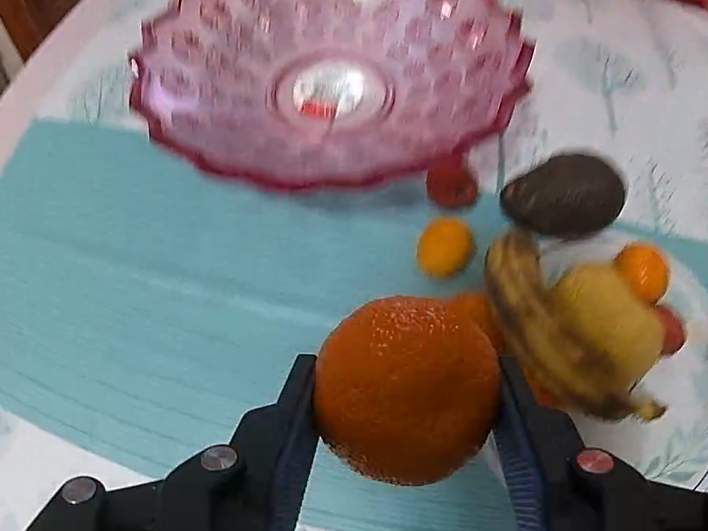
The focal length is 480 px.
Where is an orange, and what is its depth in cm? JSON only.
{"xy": [404, 372], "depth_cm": 9.7}
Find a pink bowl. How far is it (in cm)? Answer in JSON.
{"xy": [313, 65], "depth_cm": 36.9}
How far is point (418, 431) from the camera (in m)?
0.09
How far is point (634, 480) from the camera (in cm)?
7.0
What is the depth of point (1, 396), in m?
0.23
